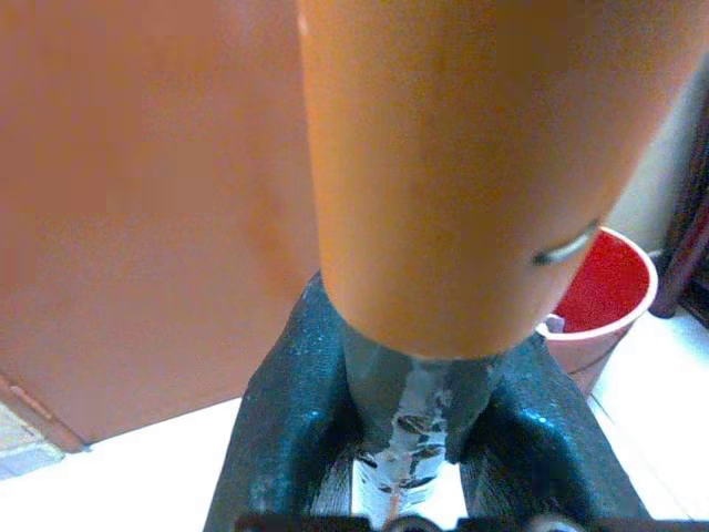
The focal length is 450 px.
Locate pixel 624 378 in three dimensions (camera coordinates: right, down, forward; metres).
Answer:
(0.515, 0.219, 0.873)

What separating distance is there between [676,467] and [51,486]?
1127mm

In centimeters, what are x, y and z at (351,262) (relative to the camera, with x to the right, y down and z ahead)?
(-0.1, -0.1, 5.8)

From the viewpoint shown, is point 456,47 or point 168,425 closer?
point 456,47

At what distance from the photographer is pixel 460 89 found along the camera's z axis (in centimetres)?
4.1

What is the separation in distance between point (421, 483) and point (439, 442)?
1.5 cm

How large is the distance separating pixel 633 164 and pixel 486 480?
0.047m

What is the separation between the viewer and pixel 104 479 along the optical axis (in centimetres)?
85.0

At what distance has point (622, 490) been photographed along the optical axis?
0.180ft

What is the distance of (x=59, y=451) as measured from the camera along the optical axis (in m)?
0.878

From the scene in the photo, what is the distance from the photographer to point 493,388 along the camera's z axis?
6.3 cm

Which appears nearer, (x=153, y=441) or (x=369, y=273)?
(x=369, y=273)

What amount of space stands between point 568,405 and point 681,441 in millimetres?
939

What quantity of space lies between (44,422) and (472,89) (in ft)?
3.354

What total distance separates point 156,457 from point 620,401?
2.925ft

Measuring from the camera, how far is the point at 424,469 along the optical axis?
72 mm

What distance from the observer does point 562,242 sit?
0.175 feet

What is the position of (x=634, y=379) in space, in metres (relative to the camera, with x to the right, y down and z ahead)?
(0.533, 0.220, 0.870)

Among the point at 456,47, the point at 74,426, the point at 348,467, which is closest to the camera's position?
the point at 456,47

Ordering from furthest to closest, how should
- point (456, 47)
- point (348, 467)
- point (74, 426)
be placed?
point (74, 426), point (348, 467), point (456, 47)

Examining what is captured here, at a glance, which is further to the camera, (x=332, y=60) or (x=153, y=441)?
(x=153, y=441)

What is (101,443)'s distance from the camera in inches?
35.45

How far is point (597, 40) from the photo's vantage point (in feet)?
0.126
